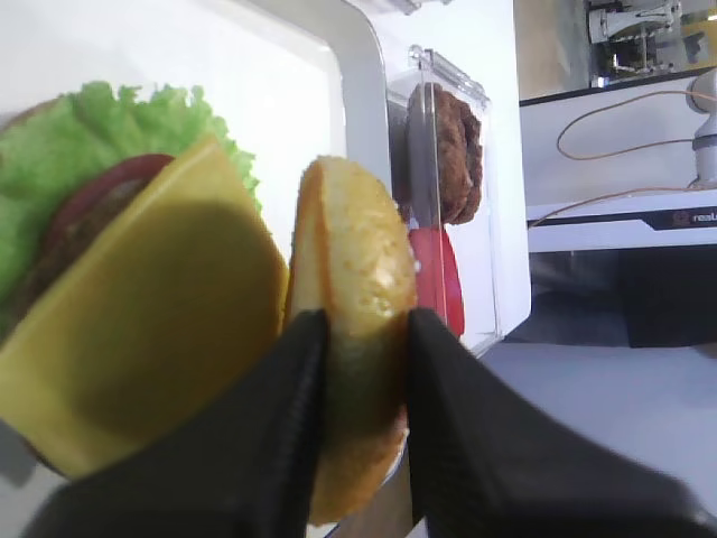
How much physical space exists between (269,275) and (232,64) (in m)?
0.110

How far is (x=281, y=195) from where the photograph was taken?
264mm

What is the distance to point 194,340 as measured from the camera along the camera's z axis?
146 millimetres

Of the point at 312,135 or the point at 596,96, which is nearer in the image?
the point at 312,135

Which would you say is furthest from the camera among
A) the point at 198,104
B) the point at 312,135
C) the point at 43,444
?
the point at 312,135

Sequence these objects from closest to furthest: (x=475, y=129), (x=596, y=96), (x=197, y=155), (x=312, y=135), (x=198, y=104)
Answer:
(x=197, y=155)
(x=198, y=104)
(x=312, y=135)
(x=475, y=129)
(x=596, y=96)

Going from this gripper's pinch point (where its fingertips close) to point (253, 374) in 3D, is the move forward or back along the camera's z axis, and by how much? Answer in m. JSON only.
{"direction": "back", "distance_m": 0.033}

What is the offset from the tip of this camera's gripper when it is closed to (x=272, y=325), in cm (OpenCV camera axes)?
(-2.9, -0.1, 5.6)

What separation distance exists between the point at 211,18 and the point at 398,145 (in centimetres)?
14.4

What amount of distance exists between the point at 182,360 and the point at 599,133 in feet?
4.034

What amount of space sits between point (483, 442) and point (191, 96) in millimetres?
159

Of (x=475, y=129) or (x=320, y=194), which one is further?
(x=475, y=129)

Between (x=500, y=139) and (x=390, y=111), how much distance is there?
318 mm

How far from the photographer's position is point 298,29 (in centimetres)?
28.2

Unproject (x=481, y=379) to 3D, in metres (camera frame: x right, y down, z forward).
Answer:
(0.019, 0.021, 0.087)

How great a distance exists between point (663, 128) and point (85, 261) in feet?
3.998

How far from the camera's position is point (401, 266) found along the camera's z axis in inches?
4.71

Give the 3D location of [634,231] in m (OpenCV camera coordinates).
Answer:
(0.514, -0.022, 1.034)

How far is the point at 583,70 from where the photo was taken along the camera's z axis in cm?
436.1

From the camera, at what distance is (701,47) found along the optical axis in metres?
3.974

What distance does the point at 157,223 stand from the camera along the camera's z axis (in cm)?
13.6

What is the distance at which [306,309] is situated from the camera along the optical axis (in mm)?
118

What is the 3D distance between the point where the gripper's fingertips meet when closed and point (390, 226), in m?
0.032

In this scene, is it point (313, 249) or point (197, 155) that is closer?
point (313, 249)

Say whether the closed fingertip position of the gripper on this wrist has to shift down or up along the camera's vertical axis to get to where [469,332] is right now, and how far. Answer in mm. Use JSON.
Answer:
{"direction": "down", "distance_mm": 36}

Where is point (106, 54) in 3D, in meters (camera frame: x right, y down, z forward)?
(-0.084, -0.063, 0.183)

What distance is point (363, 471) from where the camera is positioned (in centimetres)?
11.7
